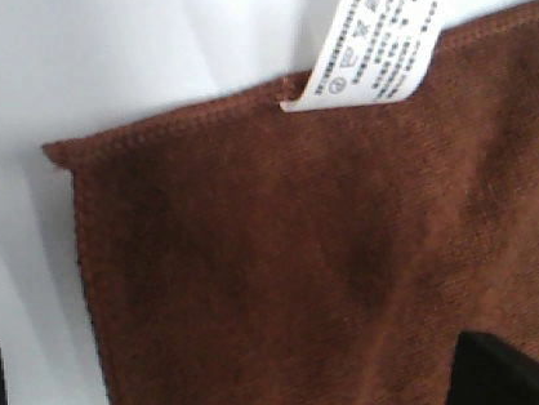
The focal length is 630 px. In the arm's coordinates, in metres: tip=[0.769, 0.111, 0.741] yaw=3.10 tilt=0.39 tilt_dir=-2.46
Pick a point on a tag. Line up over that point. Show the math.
Tag: at (374, 41)
Where the gripper would land: (201, 353)
Offset right in the picture ≈ 0.032 m
Offset up in the picture ≈ 0.066 m
Picture right, in the arm's axes = (cos(yaw), sin(yaw)) = (cos(3.10), sin(3.10)) = (-0.999, 0.042)
Picture up, in the arm's axes = (-sin(yaw), cos(yaw)) = (-0.042, -0.999)
Move = offset right × picture right + offset up × picture up = 0.032 × (-0.999, 0.042) + 0.066 × (-0.042, -0.999) = (-0.035, -0.065) m
Target = tip + move = (0.769, 0.111) + (-0.035, -0.065) = (0.734, 0.046) m
Length of the move = √((-0.035)² + (-0.065)²) = 0.074 m
Lined up before the move (within 0.02 m)? 0.074 ≥ 0.02, so no
